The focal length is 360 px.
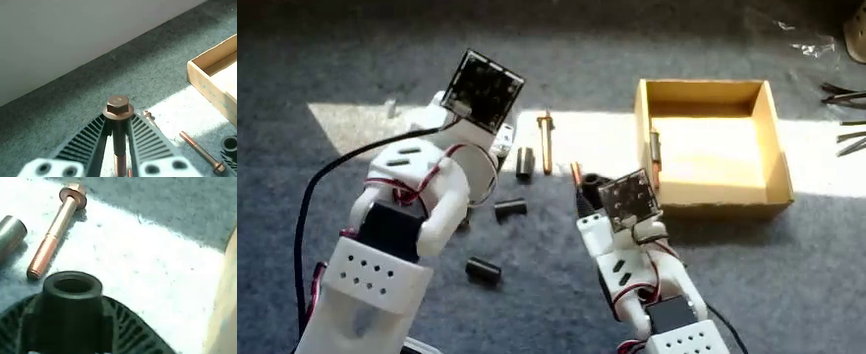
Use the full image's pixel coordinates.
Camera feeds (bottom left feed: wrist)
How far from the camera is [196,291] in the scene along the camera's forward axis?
9.21 inches

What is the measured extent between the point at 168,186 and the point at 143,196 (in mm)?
26

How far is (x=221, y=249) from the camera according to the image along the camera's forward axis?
259mm

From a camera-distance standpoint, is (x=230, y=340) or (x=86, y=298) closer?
(x=86, y=298)

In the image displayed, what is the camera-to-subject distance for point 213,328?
0.682 feet

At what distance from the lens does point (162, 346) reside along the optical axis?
101 millimetres

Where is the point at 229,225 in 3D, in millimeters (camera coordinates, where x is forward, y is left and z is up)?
(275, -81, 30)

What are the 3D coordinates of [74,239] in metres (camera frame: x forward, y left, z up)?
(0.236, 0.029, 0.017)

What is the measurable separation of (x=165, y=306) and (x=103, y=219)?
0.074 metres

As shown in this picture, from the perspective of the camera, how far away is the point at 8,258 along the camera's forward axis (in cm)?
21.7

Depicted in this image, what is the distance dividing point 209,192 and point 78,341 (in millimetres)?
215

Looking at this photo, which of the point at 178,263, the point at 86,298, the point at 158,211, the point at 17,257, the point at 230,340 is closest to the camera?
the point at 86,298

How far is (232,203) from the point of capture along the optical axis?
0.951ft

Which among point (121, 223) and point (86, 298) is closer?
point (86, 298)

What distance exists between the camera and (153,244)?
0.248 meters

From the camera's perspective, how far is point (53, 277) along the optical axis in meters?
0.115

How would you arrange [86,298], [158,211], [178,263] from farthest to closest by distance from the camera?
1. [158,211]
2. [178,263]
3. [86,298]

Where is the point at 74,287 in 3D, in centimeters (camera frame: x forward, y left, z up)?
(12.0, 1.4, -0.7)

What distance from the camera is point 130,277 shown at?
22.9cm

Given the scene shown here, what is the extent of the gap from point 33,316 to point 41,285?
10.2 centimetres

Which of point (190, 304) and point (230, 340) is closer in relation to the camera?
point (230, 340)

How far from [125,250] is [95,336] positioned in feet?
0.425
